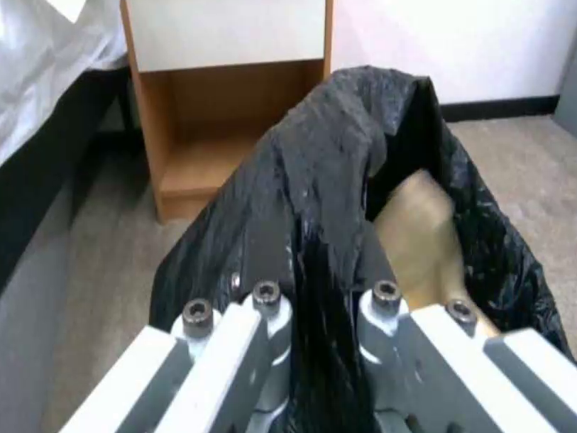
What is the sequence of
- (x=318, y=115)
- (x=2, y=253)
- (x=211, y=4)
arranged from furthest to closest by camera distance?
(x=211, y=4), (x=2, y=253), (x=318, y=115)

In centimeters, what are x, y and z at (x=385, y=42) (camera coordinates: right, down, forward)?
(28.7, -38.5, 103.4)

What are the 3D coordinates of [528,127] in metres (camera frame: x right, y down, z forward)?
(0.765, -0.214, 1.135)

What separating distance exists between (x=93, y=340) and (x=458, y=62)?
3.686ft

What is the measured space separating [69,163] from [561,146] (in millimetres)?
1274

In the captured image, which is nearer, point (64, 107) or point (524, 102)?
point (64, 107)

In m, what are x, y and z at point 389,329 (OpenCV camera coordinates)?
(0.026, 0.022, 0.092)

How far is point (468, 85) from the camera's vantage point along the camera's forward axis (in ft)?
3.68

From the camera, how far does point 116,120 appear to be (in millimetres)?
1028

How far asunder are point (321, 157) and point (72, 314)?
0.67 m

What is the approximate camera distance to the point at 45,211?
0.51m

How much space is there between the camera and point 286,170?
13.3 centimetres

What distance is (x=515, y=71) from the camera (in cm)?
111.8

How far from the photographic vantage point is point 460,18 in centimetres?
103.0

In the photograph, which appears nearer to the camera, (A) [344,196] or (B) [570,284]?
(A) [344,196]

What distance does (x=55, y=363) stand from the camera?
0.56 meters

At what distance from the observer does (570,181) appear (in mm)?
922

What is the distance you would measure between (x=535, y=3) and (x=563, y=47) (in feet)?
0.54

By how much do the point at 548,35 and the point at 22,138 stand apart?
1344mm

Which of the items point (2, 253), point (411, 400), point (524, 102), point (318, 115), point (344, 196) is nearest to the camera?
point (411, 400)

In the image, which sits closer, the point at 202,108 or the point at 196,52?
the point at 196,52

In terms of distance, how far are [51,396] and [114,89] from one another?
20.90 inches

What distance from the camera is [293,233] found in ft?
0.38
